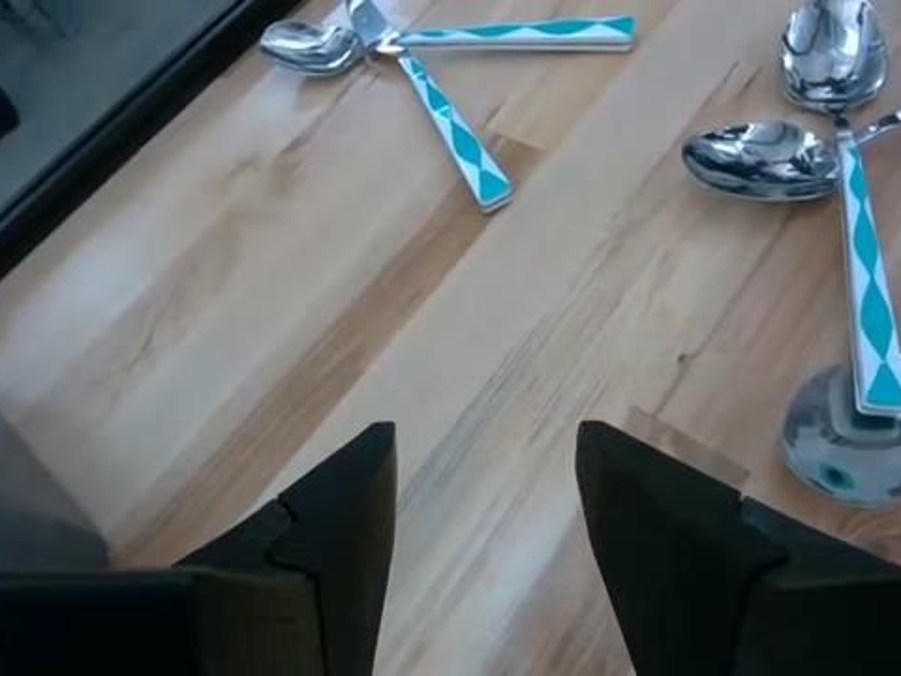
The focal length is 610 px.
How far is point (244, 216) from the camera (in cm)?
30.3
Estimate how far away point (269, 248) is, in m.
0.287
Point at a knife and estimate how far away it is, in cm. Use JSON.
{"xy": [487, 179], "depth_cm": 25.6}
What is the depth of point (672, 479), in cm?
8.0
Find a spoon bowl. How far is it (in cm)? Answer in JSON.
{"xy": [761, 160], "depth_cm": 21.5}
